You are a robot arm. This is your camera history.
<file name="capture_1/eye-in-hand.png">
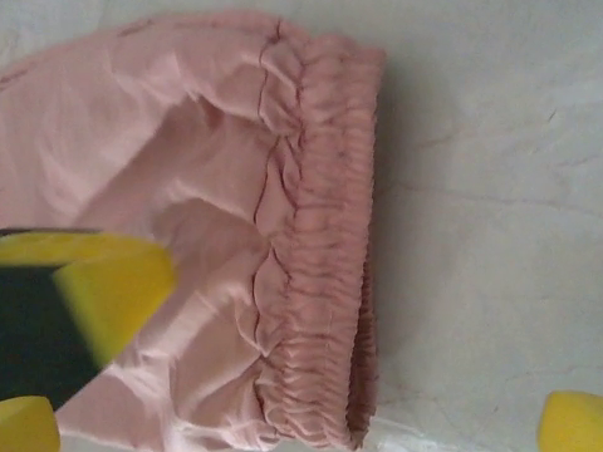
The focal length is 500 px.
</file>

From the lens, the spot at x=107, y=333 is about one hundred fifty-three millimetres away.
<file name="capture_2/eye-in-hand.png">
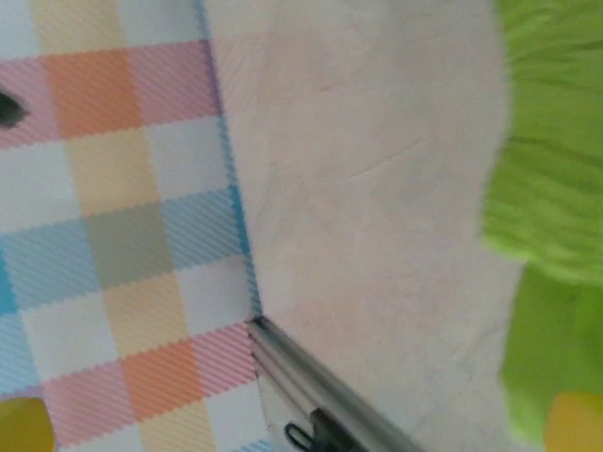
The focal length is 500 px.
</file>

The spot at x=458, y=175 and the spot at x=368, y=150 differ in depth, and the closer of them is the spot at x=458, y=175.
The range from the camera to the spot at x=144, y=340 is five hundred eighty-five millimetres.
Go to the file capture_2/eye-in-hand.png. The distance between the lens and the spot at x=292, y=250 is four hundred eight millimetres.
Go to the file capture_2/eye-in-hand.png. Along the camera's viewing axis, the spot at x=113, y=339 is five hundred sixty-nine millimetres out.
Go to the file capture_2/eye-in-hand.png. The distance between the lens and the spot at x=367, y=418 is three hundred forty-seven millimetres.
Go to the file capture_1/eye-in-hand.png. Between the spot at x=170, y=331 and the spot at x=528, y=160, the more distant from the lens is the spot at x=170, y=331.
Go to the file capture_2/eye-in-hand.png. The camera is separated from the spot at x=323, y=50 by two hundred eighty-four millimetres.
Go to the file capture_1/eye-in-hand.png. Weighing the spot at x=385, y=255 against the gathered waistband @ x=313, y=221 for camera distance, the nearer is the gathered waistband @ x=313, y=221.
